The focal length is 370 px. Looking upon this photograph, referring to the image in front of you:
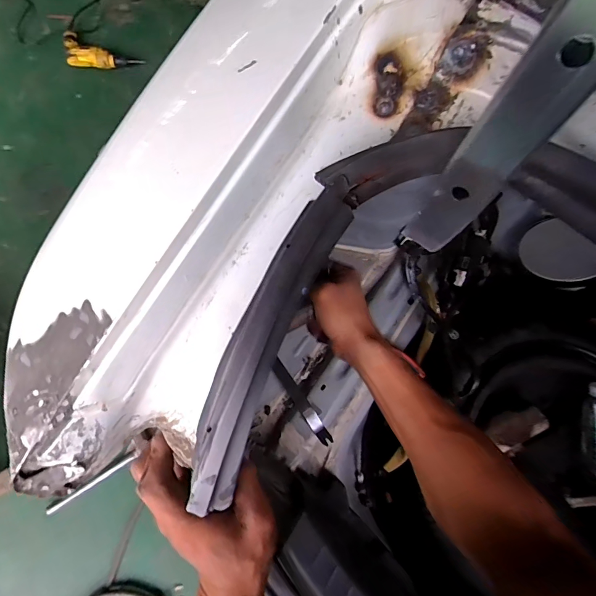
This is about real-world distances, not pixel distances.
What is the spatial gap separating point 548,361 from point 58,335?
798 millimetres

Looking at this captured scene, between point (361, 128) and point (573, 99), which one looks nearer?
point (573, 99)

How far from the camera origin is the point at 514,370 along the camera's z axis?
2.455 ft

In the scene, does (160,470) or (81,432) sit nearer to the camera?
(81,432)

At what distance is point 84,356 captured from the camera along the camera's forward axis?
171mm

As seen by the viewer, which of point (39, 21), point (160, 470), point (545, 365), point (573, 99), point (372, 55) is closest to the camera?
point (573, 99)

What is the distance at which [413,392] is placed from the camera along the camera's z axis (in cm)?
35.9

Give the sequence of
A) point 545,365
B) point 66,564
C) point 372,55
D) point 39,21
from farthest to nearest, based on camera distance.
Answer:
point 39,21 > point 66,564 > point 545,365 > point 372,55

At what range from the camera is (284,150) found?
0.682ft

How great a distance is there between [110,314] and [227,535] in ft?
0.595

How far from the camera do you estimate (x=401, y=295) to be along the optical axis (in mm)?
737

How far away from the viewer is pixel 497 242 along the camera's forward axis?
0.847 m

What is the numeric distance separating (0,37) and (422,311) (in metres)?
2.056

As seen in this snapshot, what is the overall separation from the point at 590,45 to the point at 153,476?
29.6 cm

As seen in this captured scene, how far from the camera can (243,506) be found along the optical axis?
269 mm

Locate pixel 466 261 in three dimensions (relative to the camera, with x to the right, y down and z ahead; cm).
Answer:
(31.7, -6.8, 69.8)

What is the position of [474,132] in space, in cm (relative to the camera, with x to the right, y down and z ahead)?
(5.7, -5.4, 12.1)

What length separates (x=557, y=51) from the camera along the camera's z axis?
0.093m

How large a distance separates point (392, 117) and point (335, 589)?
45.6 centimetres

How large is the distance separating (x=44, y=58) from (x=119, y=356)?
2.010 m

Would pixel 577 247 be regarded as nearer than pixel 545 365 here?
Yes

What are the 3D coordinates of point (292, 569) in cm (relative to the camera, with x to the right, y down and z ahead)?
(-0.6, 29.2, 39.9)

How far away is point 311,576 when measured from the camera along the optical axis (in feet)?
1.308
